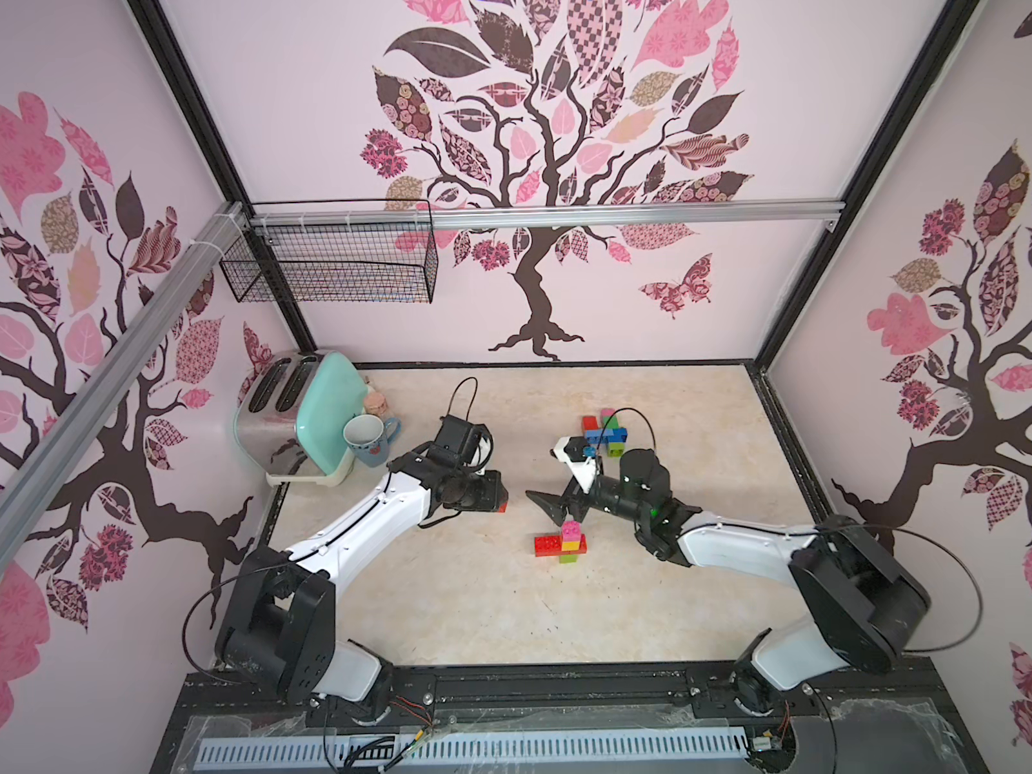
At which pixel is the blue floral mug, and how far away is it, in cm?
(367, 433), 100.5 cm
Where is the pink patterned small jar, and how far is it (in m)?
(375, 403), 1.015 m
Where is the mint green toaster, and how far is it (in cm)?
(317, 393), 92.7 cm
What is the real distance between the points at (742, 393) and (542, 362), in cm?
51.6
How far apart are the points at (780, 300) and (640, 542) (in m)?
0.806
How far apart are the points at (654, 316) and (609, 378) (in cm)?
19.3
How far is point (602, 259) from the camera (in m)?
1.059
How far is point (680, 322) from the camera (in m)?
1.195
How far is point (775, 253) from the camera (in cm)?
106.3
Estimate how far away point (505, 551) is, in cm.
92.2
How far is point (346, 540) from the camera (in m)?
0.488
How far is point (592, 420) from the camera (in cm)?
109.0
